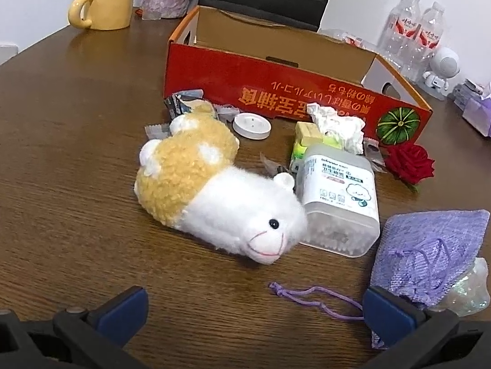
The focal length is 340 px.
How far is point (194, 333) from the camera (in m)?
0.19
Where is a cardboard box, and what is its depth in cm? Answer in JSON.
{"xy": [252, 64], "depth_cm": 34.2}
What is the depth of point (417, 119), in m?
0.39
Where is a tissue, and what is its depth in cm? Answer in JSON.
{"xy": [345, 128], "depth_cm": 36.5}
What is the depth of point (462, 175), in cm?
44.6
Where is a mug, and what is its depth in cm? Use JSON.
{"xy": [109, 3], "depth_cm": 48.6}
